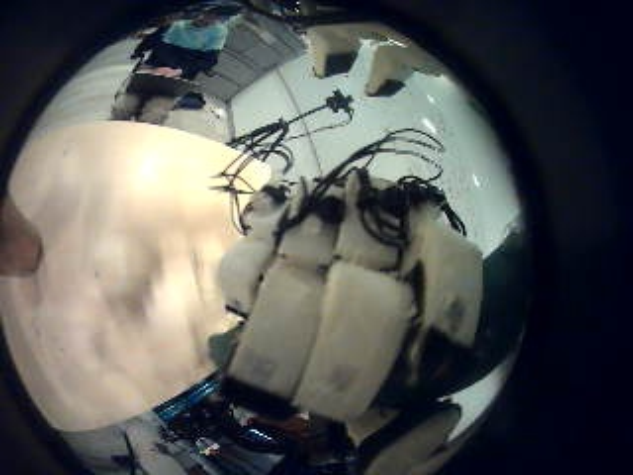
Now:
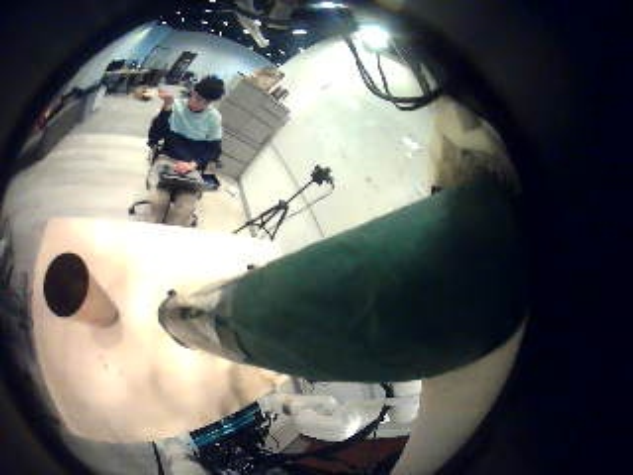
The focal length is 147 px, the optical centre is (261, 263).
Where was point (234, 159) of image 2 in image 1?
[229, 80]
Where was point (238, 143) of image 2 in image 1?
[238, 64]
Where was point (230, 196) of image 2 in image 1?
[214, 118]
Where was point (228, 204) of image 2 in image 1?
[210, 125]
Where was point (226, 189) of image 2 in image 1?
[211, 109]
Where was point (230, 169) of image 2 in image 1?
[221, 89]
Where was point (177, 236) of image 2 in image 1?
[132, 133]
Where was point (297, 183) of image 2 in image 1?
[299, 110]
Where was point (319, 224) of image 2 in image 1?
[318, 161]
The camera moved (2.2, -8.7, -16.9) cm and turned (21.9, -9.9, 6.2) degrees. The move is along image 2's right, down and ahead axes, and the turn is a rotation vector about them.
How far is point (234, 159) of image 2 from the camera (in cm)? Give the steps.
Match in image 1: (229, 80)
Lens distortion: too large to triangulate
Depth by eye ≈ 193.0 cm
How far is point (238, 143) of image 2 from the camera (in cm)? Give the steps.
Match in image 1: (238, 64)
Lens distortion: too large to triangulate
Depth by eye ≈ 169.7 cm
